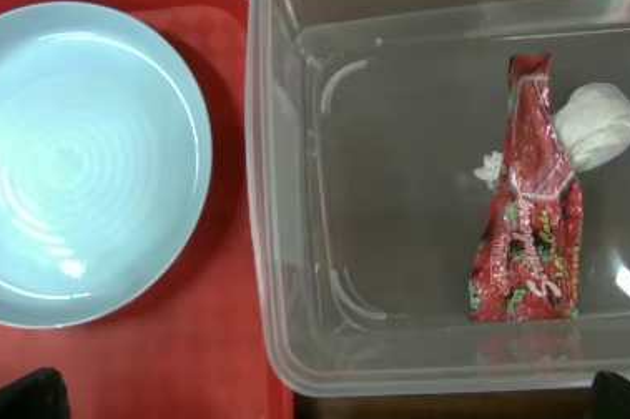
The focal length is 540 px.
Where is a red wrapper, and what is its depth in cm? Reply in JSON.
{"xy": [529, 216], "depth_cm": 26.5}
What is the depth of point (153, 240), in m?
0.304
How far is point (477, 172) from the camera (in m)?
0.300
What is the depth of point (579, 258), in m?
0.292
